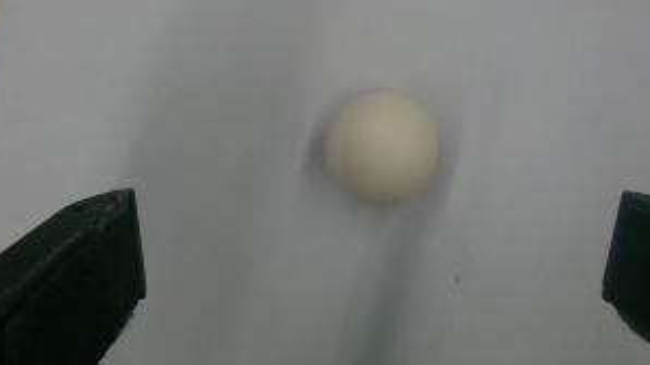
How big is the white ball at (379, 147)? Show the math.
Actual span ≈ 3.8 cm
Opposite edges: (343, 184), (422, 105)
Span in pixels = √((422 - 343)² + (184 - 105)²) = 112 px
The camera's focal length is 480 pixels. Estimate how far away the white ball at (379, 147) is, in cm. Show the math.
Distance from the camera = focal length · actual span / span in pixels = 480 · 3.8 / 112 = 16.3 cm
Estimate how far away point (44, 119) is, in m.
0.232
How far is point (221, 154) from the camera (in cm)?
21.2
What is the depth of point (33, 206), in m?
0.227
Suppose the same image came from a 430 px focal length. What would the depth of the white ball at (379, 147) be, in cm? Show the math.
Distance from the camera = focal length · actual span / span in pixels = 430 · 3.8 / 112 = 14.6 cm
